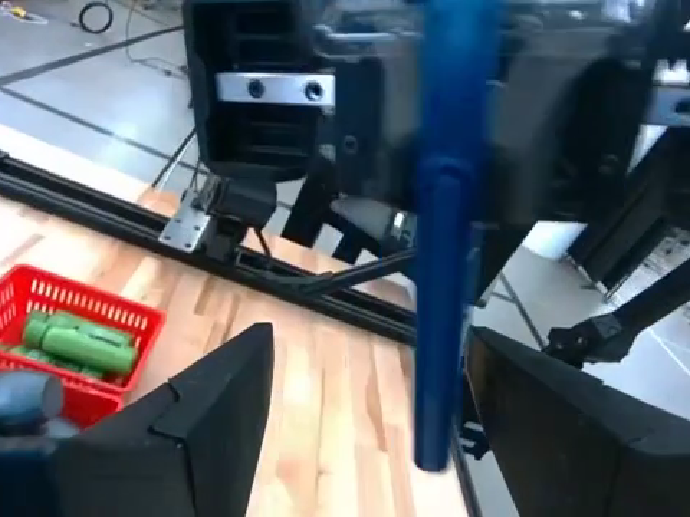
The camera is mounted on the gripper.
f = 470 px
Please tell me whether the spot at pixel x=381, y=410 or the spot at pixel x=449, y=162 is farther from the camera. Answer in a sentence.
Measured from the camera, the farther of the spot at pixel x=381, y=410 and the spot at pixel x=449, y=162 is the spot at pixel x=381, y=410.
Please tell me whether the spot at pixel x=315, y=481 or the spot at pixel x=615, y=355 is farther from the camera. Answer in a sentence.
Measured from the camera, the farther of the spot at pixel x=315, y=481 and the spot at pixel x=615, y=355 is the spot at pixel x=615, y=355.
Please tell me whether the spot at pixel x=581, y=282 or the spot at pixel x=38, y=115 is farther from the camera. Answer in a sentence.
Measured from the camera, the farther of the spot at pixel x=581, y=282 and the spot at pixel x=38, y=115 is the spot at pixel x=581, y=282.
